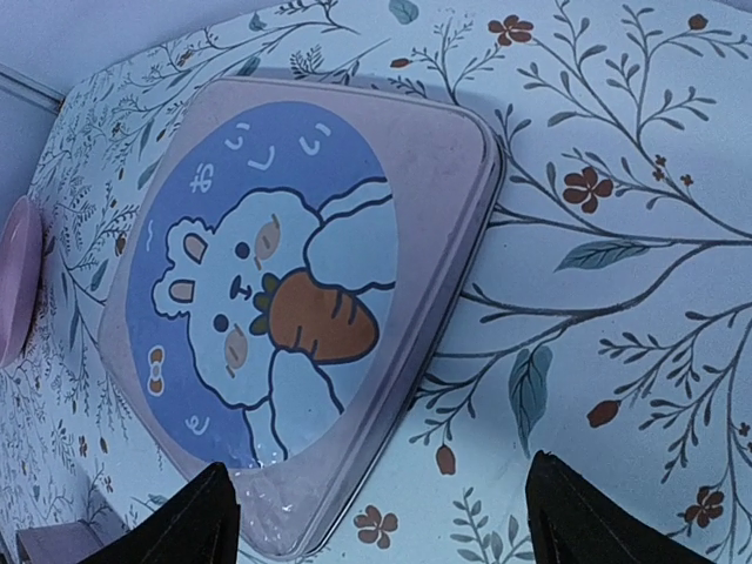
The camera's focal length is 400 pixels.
Would the rose-print cloth at (x=593, y=347) sit on the left once the photo is rotated through 180 degrees?
yes

Which side edge, right or left, could the rose-print cloth at (x=593, y=347) reach only after the longer sideways trip?
left

